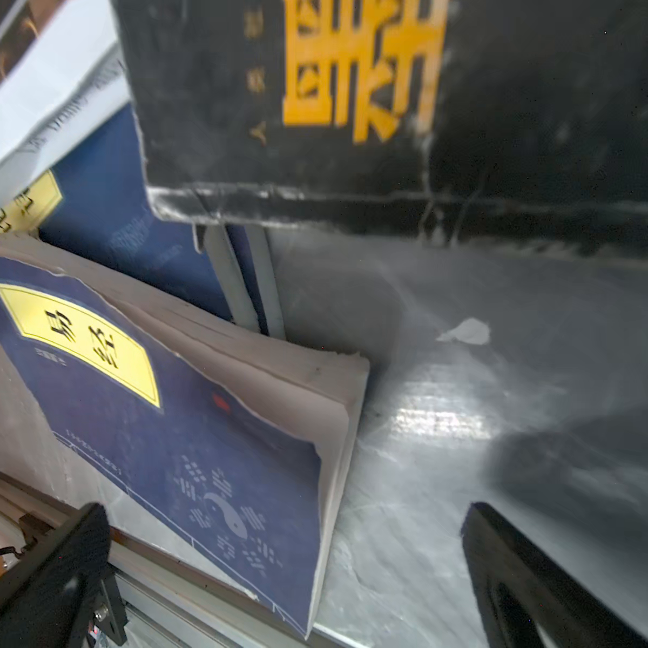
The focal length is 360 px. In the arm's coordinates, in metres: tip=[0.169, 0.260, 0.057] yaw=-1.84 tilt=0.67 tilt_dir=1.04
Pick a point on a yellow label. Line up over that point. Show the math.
Yellow label: at (132, 370)
Where the gripper would land: (303, 494)
Error right in the image: about -0.081 m
Error up in the image: about 0.014 m
Image right, in the arm's axes = (cos(yaw), sin(yaw)) = (cos(-1.84), sin(-1.84)) = (-0.266, -0.964)
Image up, in the arm's axes = (-sin(yaw), cos(yaw)) = (0.964, -0.266)
Move = error right * image right + error up * image up = -0.081 * (-0.266, -0.964) + 0.014 * (0.964, -0.266) = (0.035, 0.074) m
New position = tip + move = (0.169, 0.260) + (0.035, 0.074) = (0.204, 0.334) m
Distance to move = sqrt(0.035^2 + 0.074^2) = 0.082 m
Already lined up (within 0.02 m)? 0.082 >= 0.02, so no
